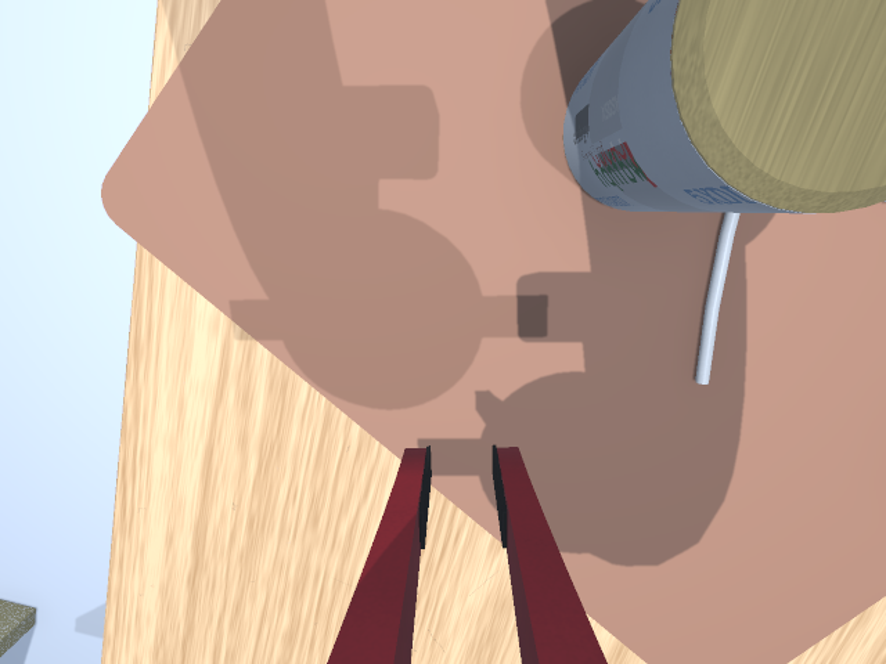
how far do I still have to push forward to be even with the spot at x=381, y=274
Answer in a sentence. The fingertips would draw even with the spot at x=381, y=274 after a forward move of 10.4cm.
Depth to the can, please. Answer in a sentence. The camera is separated from the can by 9.2cm.
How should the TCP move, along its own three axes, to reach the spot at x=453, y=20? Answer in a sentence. My fingers reach the spot at x=453, y=20 once I move 0.4cm left, 14.3cm up and 10.3cm forward.
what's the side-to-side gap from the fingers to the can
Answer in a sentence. The side-to-side move that centers the gripper on the can is 5.1cm right.
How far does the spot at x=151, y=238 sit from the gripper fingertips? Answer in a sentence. The spot at x=151, y=238 lies roughly 18.8cm from the fingertips.
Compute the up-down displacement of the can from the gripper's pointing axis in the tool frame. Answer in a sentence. From the hand camera's perspective, the can is offset from the gripper centerline by 8.6cm up.
